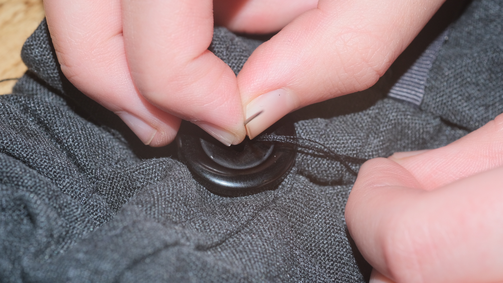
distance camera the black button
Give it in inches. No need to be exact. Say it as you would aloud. four inches
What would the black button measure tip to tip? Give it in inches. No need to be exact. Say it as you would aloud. one inch
